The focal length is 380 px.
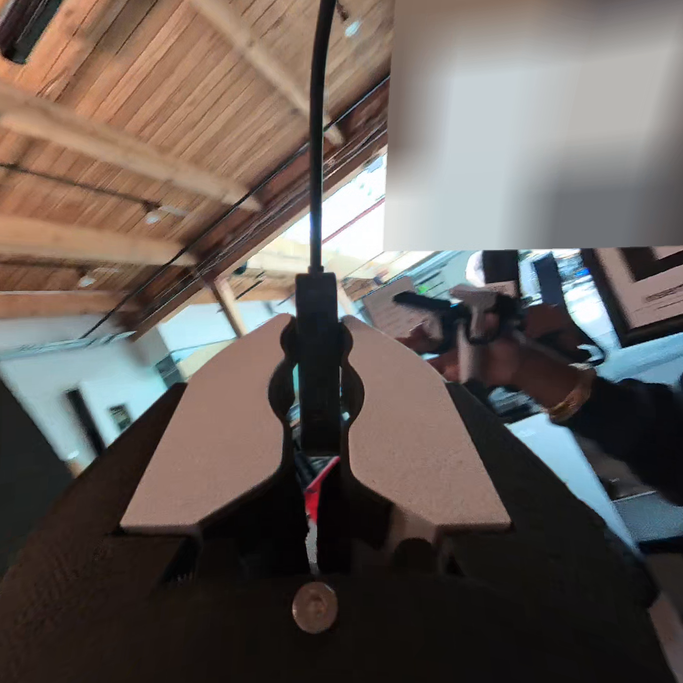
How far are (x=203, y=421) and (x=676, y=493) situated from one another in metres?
0.541

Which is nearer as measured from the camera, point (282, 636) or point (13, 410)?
point (282, 636)

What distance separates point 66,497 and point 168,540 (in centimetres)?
2.2

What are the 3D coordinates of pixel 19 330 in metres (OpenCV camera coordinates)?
(-4.047, -0.121, 4.499)

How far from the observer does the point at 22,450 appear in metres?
0.549

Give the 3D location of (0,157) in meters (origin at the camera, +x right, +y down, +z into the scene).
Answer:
(-2.477, -1.328, 2.611)

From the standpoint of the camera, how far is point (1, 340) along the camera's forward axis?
4.260 m

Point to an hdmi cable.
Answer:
(320, 91)

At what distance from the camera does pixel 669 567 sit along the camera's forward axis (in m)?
0.373

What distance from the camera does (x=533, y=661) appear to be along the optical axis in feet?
0.149

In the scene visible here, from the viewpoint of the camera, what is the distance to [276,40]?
116.90 inches

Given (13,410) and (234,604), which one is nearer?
(234,604)

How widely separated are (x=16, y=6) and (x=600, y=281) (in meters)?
2.427

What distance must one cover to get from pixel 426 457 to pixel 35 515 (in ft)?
2.167

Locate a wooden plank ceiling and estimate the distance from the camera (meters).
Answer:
(64, 91), 2.442 meters

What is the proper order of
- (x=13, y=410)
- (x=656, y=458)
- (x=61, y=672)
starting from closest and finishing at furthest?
(x=61, y=672) < (x=656, y=458) < (x=13, y=410)

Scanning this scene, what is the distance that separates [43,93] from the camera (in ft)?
7.805

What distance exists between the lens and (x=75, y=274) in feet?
14.400

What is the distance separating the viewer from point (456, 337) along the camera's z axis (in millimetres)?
436
